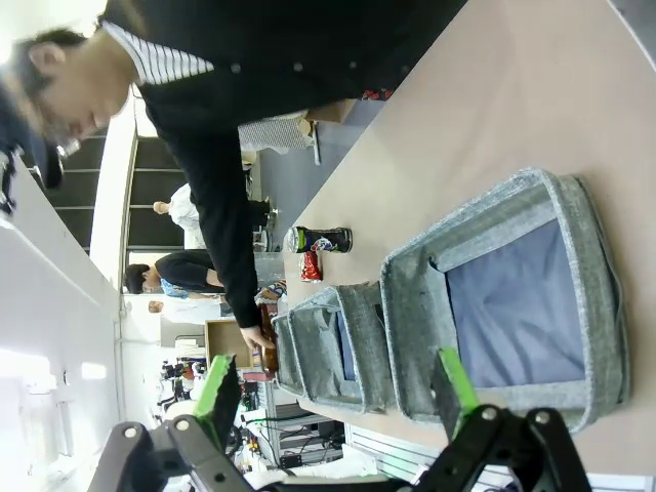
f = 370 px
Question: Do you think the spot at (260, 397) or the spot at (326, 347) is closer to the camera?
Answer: the spot at (326, 347)

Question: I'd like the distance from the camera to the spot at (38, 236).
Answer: approximately 254.4 centimeters

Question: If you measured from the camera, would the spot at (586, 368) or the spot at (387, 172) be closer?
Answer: the spot at (586, 368)

